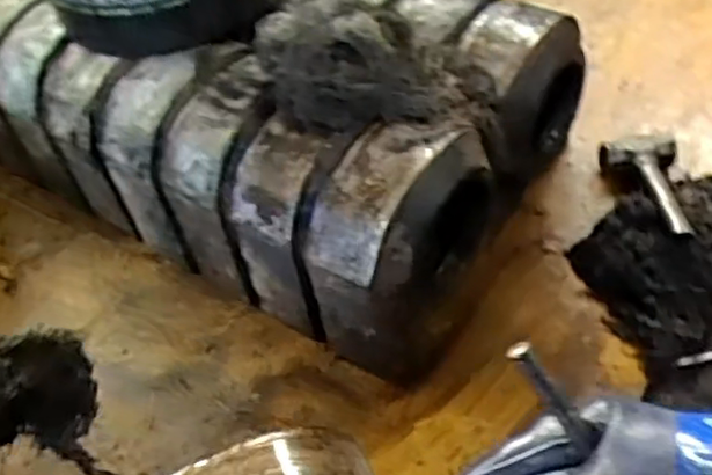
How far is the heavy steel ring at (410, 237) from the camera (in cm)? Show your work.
Edges: (447, 125), (359, 366)
Real size ≈ 26.9 cm
Size in pixels = √((447 - 359)² + (366 - 125)²) = 257 px
Focal length ≈ 760 px
Depth = focal length × real size / size in pixels = 760 × 26.9 / 257 = 79.5 cm
